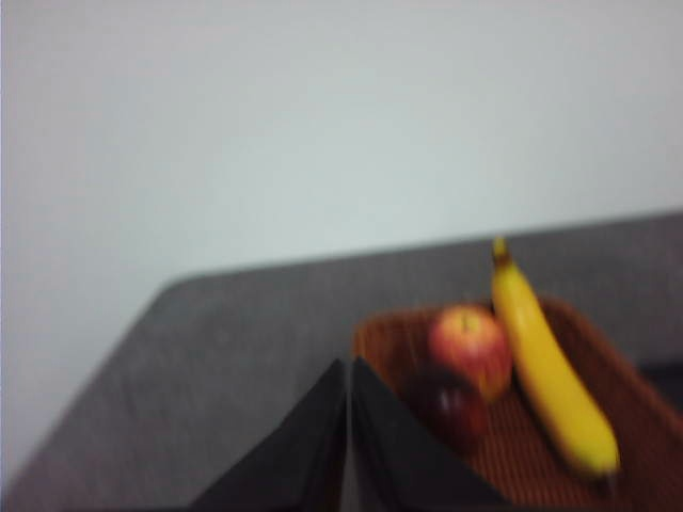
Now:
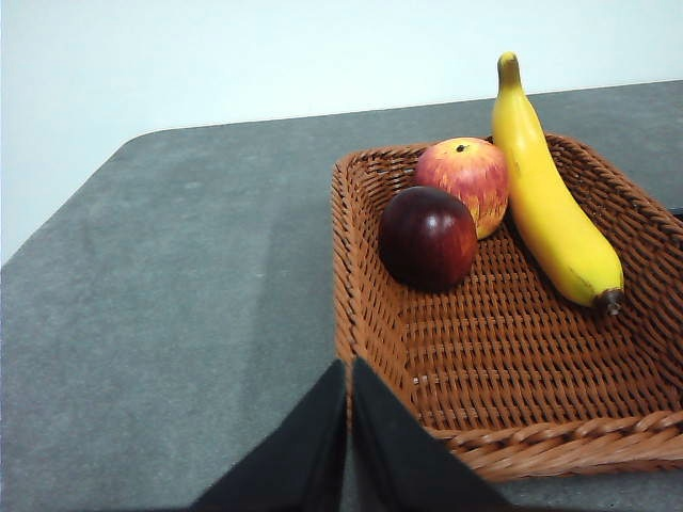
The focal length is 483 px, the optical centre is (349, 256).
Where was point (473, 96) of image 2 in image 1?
[474, 233]
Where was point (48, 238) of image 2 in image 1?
[94, 399]
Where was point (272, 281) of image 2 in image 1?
hidden
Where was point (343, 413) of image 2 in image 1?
on the gripper
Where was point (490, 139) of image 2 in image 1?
[491, 305]
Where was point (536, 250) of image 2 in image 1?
[541, 420]
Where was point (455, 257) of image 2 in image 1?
[467, 434]
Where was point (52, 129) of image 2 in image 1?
[94, 278]
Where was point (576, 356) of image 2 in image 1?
out of view
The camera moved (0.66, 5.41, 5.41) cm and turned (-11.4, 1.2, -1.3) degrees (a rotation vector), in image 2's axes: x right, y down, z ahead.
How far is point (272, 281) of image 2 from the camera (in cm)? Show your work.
Same point in image 1: hidden, so can't triangulate
Depth ≈ 35.9 cm
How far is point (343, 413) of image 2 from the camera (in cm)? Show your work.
Same point in image 1: it moves with the camera, so can't triangulate
Depth ≈ 10.1 cm
